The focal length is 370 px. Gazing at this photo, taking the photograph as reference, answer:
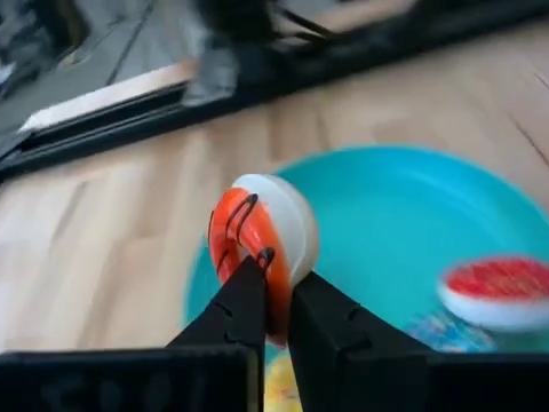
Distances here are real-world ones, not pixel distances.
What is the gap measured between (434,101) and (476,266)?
0.182m

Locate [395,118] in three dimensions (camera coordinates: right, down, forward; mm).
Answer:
(99, -73, 317)

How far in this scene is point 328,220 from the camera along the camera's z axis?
0.255m

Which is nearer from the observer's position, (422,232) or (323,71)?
(422,232)

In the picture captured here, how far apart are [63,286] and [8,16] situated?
14.725ft

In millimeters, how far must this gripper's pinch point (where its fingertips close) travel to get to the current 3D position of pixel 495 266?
121

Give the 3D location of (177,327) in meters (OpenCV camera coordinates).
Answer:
(-0.064, 0.080, 0.237)

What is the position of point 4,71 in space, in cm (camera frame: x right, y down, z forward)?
(-279.3, -139.0, 358.2)

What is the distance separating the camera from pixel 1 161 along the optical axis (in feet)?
1.480

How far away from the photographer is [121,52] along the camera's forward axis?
3227 mm

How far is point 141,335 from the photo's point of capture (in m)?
0.240

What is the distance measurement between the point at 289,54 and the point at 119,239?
0.248 metres

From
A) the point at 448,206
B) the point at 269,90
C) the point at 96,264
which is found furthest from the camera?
the point at 269,90

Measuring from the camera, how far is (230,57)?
0.364 meters

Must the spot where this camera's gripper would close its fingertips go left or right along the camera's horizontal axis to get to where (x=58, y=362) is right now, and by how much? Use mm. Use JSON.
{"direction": "left", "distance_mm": 21}

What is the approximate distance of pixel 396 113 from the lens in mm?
321

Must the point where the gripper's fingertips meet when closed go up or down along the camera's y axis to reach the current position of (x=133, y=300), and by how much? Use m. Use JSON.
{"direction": "down", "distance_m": 0.049}

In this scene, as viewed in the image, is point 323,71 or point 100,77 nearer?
point 323,71

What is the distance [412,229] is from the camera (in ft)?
0.759

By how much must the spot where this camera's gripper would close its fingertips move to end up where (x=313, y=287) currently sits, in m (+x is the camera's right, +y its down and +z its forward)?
(0.008, -0.001, -0.024)

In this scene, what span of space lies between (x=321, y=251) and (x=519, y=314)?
11.1cm

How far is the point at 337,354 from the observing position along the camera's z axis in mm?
61

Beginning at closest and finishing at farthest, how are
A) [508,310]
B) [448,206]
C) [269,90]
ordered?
[508,310] → [448,206] → [269,90]

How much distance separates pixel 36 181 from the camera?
1.408 feet

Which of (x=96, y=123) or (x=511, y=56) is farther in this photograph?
(x=96, y=123)

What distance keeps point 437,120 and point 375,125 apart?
0.046m

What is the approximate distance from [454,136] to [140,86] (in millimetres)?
417
